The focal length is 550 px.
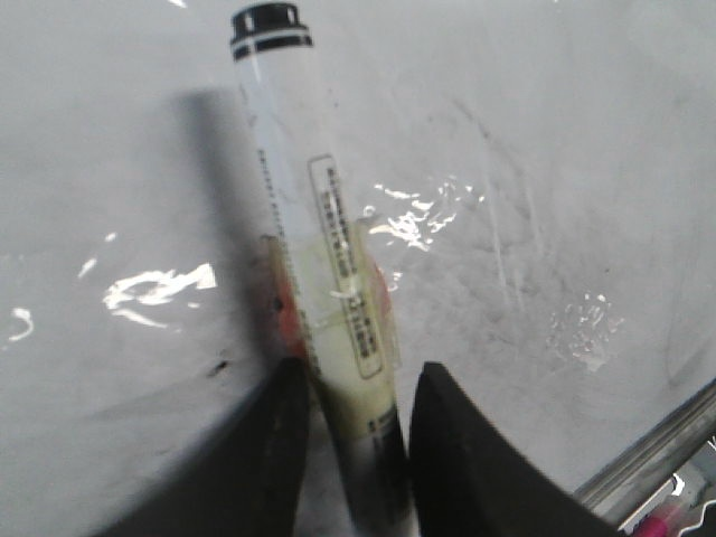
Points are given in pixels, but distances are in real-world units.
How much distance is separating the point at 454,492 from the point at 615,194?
0.567 ft

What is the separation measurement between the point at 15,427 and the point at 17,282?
2.5 centimetres

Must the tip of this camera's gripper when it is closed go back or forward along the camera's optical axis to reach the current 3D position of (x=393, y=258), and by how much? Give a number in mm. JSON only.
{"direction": "forward", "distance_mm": 33}

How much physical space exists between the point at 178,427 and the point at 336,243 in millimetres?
53

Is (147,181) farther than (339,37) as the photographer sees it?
No

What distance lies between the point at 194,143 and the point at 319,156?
0.037 meters

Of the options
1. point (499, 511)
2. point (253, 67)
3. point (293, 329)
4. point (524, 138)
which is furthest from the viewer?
point (524, 138)

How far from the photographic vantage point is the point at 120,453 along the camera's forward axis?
107 mm

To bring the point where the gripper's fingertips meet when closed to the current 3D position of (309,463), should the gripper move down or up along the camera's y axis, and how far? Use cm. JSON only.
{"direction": "down", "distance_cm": 1.9}

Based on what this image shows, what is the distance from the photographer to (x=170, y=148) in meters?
0.114

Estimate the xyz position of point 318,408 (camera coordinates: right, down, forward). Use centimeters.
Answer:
(-1.0, 3.9, 13.1)

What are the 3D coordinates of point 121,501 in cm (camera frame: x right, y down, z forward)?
(-4.5, 4.9, 10.7)

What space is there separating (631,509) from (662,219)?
118mm

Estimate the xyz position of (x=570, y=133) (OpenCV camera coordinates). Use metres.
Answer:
(0.076, -0.041, 0.200)

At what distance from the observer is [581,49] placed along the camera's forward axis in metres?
0.206

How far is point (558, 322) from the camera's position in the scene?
0.633 ft

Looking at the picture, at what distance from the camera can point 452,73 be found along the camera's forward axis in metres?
0.164

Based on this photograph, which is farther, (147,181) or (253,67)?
(147,181)

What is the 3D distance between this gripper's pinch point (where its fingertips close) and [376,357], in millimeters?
19

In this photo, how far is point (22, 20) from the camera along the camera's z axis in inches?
3.90

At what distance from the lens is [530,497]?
0.231 ft

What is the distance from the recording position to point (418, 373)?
0.153 meters

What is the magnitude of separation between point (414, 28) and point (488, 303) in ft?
0.276

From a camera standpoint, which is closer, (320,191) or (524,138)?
(320,191)

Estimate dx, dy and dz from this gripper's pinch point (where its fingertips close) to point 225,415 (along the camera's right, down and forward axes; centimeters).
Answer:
(-2.8, 0.3, 0.3)

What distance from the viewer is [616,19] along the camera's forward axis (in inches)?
8.73

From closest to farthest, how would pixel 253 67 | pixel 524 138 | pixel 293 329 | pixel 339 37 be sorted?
pixel 253 67 → pixel 293 329 → pixel 339 37 → pixel 524 138
